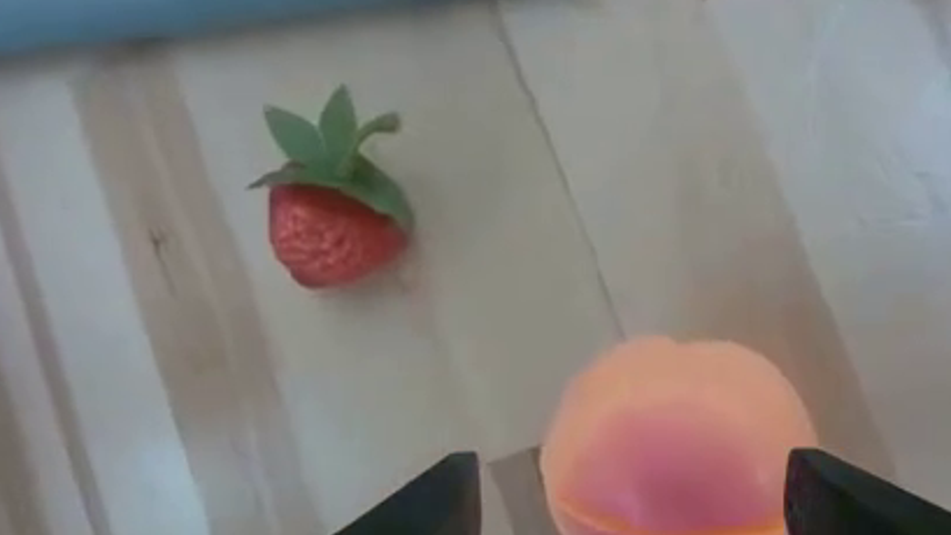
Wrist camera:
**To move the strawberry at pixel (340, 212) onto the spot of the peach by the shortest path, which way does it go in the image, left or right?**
right

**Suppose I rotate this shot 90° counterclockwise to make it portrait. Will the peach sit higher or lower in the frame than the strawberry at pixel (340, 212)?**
higher

